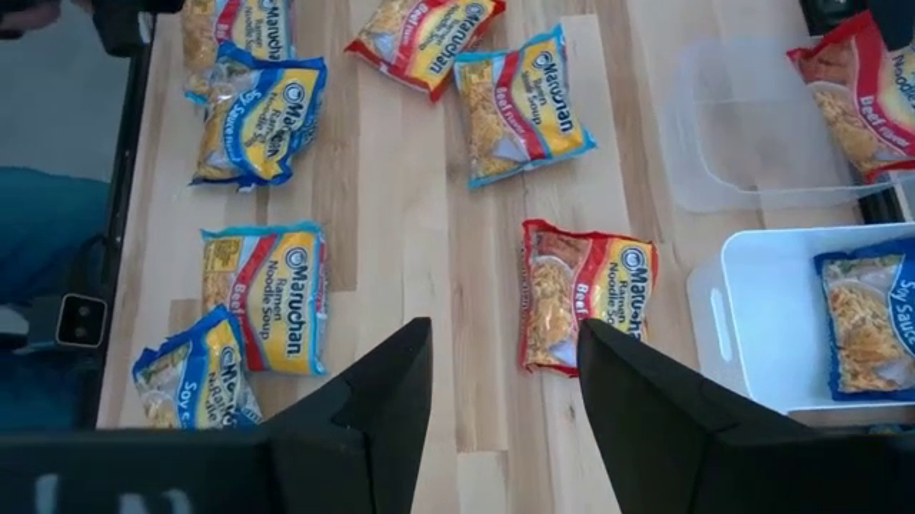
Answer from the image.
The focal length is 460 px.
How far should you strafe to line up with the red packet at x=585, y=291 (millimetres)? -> 96mm to the right, more or less.
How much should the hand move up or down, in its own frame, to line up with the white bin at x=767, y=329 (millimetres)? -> Go 147mm down.
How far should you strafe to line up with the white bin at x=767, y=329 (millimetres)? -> 265mm to the right, more or less.
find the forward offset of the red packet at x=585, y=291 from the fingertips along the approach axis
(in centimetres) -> About 26.8cm along the axis.
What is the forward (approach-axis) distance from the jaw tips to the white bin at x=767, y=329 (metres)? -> 0.270m in the pointing direction.
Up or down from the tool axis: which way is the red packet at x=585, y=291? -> Shift down.
